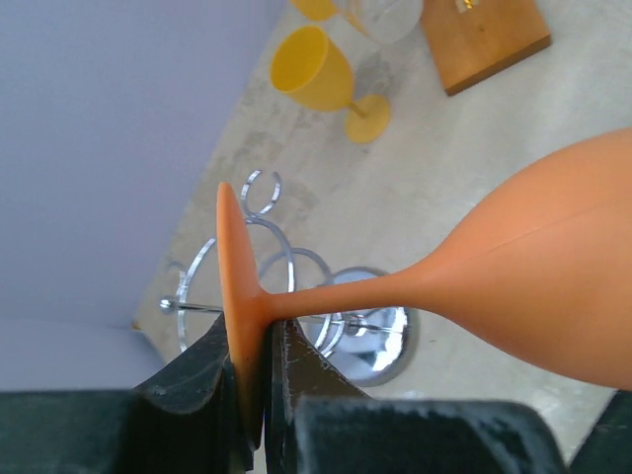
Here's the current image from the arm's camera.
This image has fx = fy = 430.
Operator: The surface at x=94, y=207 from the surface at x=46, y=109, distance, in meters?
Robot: 0.174
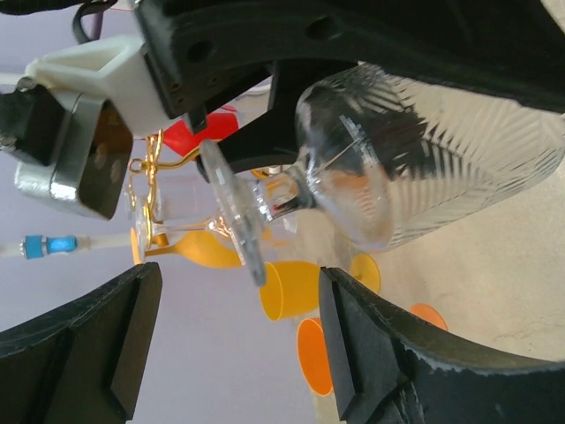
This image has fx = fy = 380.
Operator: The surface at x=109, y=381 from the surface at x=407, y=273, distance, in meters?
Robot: 0.480
